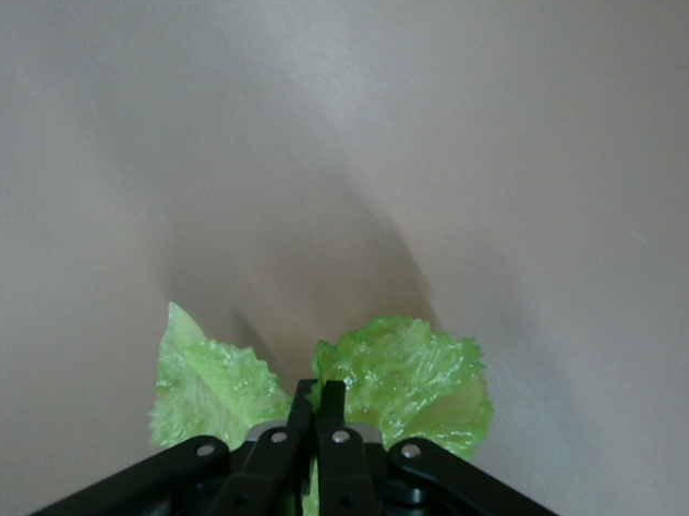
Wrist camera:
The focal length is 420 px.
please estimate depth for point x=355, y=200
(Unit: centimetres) 23.0 centimetres.
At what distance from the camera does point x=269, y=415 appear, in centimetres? 17.9 centimetres.
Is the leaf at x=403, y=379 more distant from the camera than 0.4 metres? No.
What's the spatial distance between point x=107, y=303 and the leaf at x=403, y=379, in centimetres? 18.3 centimetres.
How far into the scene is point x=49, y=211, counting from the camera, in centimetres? 24.2 centimetres.
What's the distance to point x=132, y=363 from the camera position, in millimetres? 252 millimetres.
